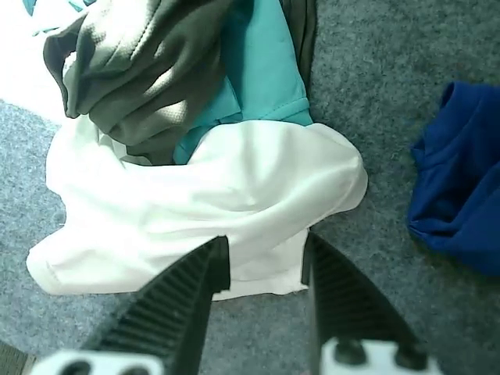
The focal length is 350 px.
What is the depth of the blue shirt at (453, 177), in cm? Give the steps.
Actual size: about 11.1 cm
Endpoints: (453, 82), (453, 256)
Apparent size = 256 - 82 = 174 px
Depth = focal length * actual size / apparent size = 350 * 11.1 / 174 = 22.3 cm
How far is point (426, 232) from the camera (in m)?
0.237
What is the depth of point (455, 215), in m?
0.231
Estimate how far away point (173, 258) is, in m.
0.198
